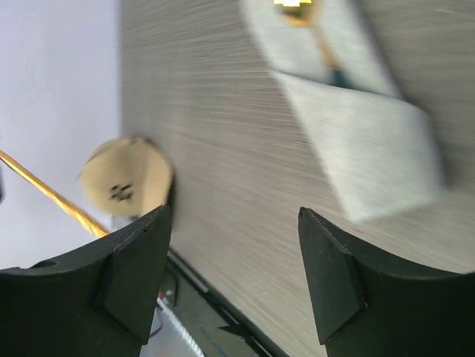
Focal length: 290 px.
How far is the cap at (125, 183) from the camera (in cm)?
59.5
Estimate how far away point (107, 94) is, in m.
0.759
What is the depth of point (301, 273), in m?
0.327
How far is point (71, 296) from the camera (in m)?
0.061
